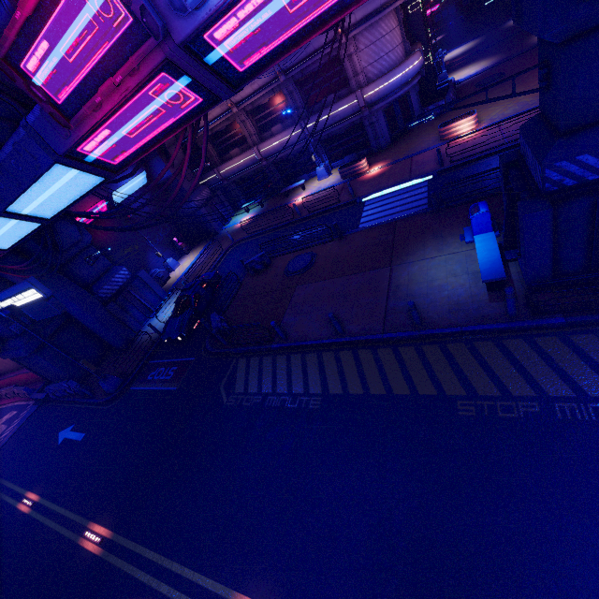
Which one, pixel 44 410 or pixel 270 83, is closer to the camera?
pixel 44 410

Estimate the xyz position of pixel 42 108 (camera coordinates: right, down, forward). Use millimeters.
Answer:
(-6122, -4561, 7137)

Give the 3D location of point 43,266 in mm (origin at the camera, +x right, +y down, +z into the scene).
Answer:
(-15825, -2054, 18516)

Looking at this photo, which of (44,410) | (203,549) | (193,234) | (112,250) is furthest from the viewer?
(193,234)

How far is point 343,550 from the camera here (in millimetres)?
6941

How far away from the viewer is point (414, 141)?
2245 centimetres

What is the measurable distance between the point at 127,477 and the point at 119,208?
412 inches

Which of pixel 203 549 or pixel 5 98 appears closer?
pixel 5 98

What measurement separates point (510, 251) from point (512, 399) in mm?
5504

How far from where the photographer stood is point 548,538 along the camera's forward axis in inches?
220

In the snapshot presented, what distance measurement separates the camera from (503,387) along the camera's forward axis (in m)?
7.79

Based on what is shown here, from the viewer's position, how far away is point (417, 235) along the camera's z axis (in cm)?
1391

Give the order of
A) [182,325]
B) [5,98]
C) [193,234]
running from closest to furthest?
1. [5,98]
2. [182,325]
3. [193,234]

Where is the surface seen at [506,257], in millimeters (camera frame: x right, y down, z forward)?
(7149, -1436, 10328)

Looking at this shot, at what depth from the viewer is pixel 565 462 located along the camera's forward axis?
20.4 feet

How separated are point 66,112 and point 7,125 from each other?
2973 millimetres

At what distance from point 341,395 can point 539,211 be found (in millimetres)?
7545

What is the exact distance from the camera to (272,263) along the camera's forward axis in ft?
62.8

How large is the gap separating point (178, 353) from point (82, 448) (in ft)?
20.4

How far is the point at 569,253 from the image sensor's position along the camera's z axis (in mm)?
8250

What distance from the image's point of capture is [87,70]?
5.90m

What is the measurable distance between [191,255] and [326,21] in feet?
84.8
